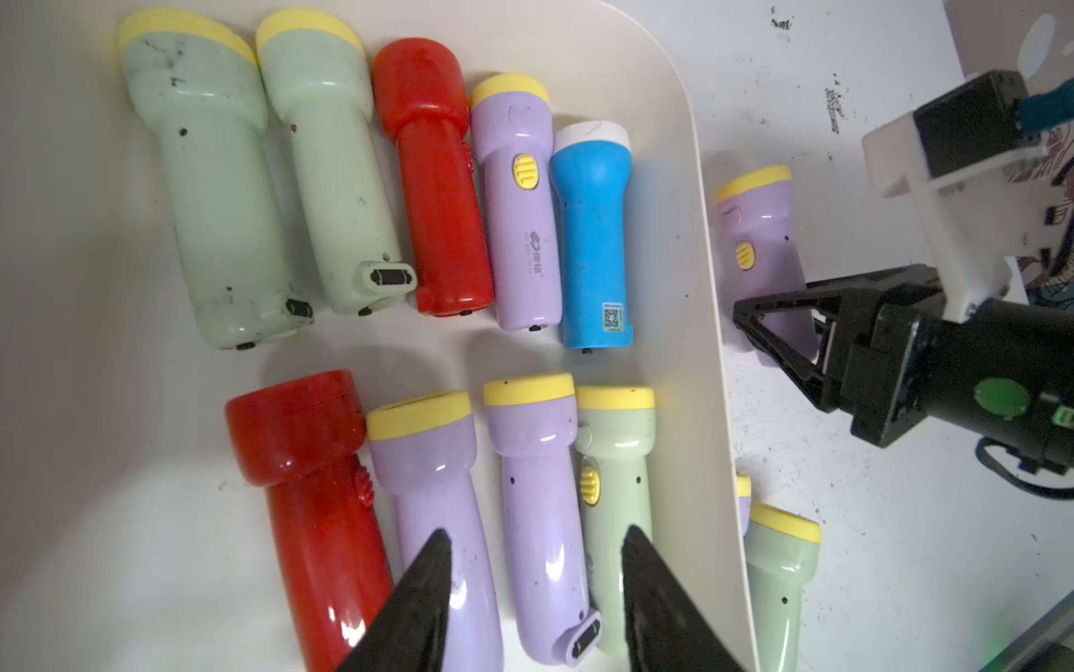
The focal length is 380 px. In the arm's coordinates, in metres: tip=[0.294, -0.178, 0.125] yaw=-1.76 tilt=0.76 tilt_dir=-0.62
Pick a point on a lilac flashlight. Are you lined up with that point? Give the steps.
Lilac flashlight: pixel (531, 409)
Where the gripper would land if it went straight down: (471, 487)
Offset right in the image ≈ 0.025 m
Offset up in the image ≈ 0.031 m
Image right, in the arm's axes = (cos(yaw), sin(yaw)) = (cos(-1.76), sin(-1.76)) = (-0.188, -0.982)
Image up, in the arm's axes = (-sin(yaw), cos(yaw)) = (0.982, -0.188)
Move = offset right × image right + offset up × image up = 0.025 × (-0.188, -0.982) + 0.031 × (0.982, -0.188) = (0.026, -0.030) m
New position = tip + move = (0.294, -0.178) + (0.026, -0.030) = (0.320, -0.208) m
Length of the move = √(0.026² + (-0.030)²) = 0.040 m
Lined up (within 0.02 m)? 0.040 ≥ 0.02, so no
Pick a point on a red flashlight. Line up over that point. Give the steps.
Red flashlight: pixel (419, 89)
Where the gripper would land if it went straight down: (471, 487)
Offset right in the image ≈ -0.031 m
Offset up in the image ≈ 0.168 m
Image right, in the arm's axes = (cos(yaw), sin(yaw)) = (cos(-1.76), sin(-1.76)) = (-0.188, -0.982)
Image up, in the arm's axes = (-sin(yaw), cos(yaw)) = (0.982, -0.188)
Move = offset right × image right + offset up × image up = -0.031 × (-0.188, -0.982) + 0.168 × (0.982, -0.188) = (0.171, -0.001) m
New position = tip + move = (0.294, -0.178) + (0.171, -0.001) = (0.465, -0.179) m
Length of the move = √(0.171² + (-0.001)²) = 0.171 m
Already lined up (within 0.02 m)? 0.171 ≥ 0.02, so no
